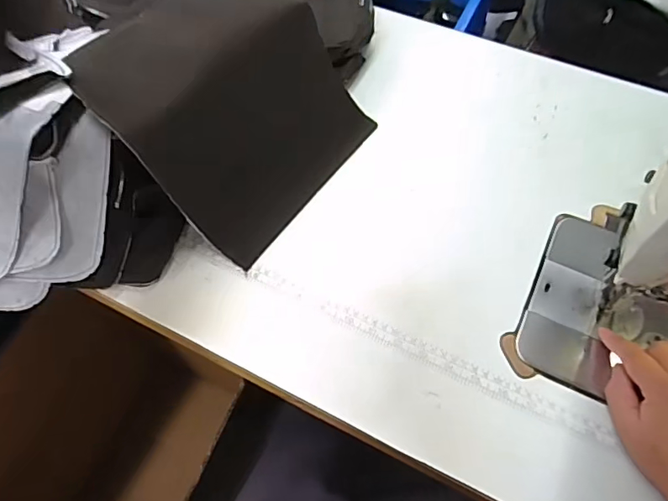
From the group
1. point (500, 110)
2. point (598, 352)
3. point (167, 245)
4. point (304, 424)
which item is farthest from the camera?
point (500, 110)

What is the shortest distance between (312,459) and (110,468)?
0.618 metres

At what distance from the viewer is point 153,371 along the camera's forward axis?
99.5 centimetres

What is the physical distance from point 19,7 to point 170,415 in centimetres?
82.2

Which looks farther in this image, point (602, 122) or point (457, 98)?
point (457, 98)

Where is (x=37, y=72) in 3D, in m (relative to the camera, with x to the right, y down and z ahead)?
(-0.246, -0.147, 0.398)

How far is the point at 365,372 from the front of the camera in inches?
19.11

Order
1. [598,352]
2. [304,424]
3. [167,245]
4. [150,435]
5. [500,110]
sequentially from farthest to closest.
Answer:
[150,435] → [500,110] → [304,424] → [167,245] → [598,352]

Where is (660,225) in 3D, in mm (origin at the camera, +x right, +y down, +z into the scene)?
(209, -16, 327)

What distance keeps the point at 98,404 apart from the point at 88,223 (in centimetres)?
58.7

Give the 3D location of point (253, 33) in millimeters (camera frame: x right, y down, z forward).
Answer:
(-82, -219, 499)

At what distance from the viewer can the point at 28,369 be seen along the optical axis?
0.729 metres

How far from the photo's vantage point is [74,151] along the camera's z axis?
42.8cm

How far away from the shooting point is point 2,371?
0.688 meters

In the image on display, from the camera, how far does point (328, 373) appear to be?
0.497 meters

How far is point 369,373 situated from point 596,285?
0.771 ft

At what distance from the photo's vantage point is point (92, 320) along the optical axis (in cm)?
82.1

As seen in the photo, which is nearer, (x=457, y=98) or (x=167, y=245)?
(x=167, y=245)

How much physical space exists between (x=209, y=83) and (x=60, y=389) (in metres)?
0.618

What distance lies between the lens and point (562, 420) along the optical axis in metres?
0.430

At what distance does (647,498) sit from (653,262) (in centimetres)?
19.7

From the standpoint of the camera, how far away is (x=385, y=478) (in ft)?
1.762

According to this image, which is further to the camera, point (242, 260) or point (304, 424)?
point (304, 424)
